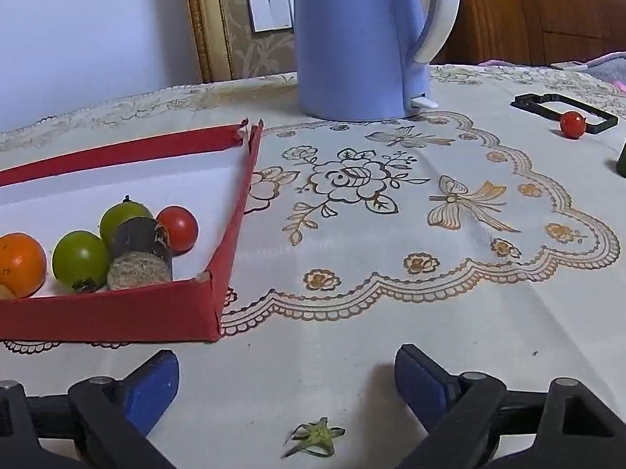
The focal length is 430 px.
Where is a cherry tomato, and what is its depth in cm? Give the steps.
Position in the image: (179, 223)
Endpoints: (169, 206), (190, 248)
Size in pixels = sqrt((190 - 169)**2 + (248 - 206)**2) = 47 px
Physical size ~ 2.7 cm
Depth = focal length * physical size / size in pixels = 430 * 2.7 / 47 = 24.7 cm
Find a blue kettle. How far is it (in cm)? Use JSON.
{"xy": [366, 37], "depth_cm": 35.5}
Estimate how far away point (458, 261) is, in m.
0.208
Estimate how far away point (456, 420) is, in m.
0.072
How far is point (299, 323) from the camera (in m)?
0.186
